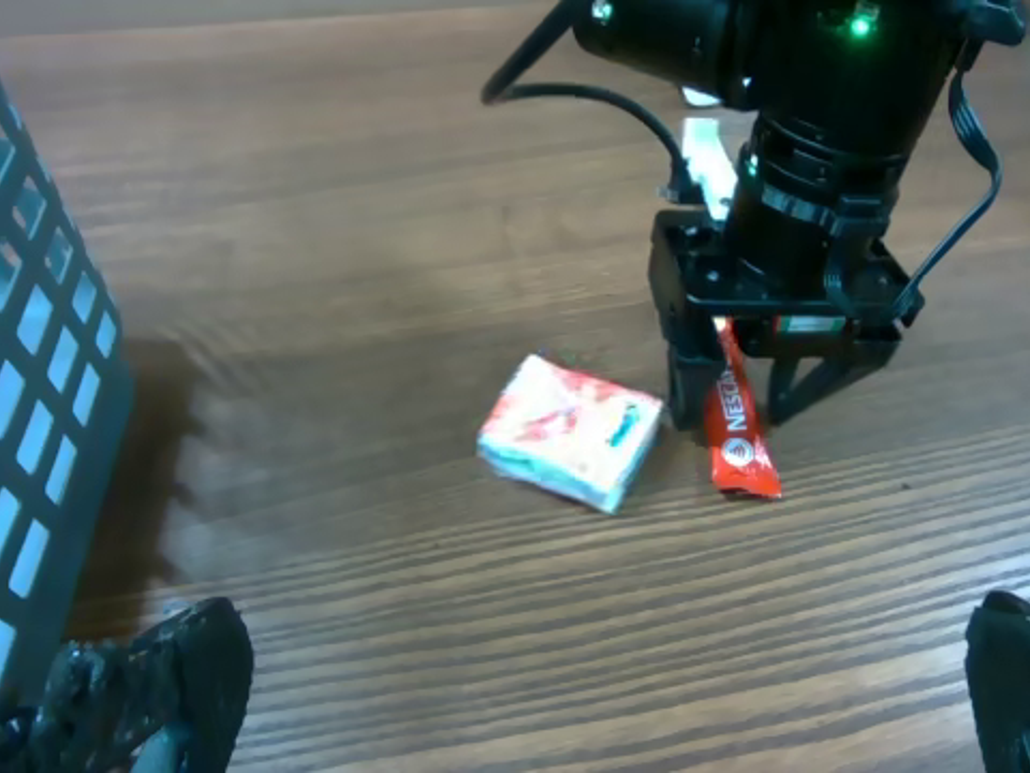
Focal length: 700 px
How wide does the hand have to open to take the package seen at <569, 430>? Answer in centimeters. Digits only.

7.2

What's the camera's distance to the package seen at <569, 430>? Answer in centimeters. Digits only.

31.4

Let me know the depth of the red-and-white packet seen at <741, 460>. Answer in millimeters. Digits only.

330

